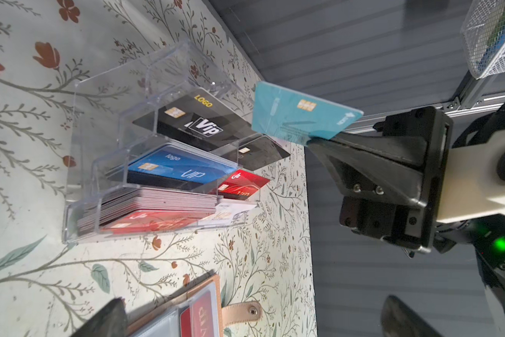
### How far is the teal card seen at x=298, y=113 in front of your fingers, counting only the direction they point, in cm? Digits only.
8.2

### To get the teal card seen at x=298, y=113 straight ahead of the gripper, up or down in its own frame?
up

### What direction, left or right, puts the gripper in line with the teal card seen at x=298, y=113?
right

